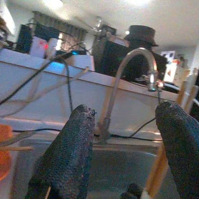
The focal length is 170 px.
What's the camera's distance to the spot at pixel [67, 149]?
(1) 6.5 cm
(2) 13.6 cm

1

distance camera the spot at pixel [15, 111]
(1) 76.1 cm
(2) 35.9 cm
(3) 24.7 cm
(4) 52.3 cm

4

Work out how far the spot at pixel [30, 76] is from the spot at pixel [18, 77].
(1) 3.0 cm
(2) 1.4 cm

1

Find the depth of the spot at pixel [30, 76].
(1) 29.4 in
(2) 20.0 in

2

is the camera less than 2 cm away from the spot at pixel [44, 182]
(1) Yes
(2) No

2

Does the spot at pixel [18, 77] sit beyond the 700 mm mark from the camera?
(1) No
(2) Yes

1

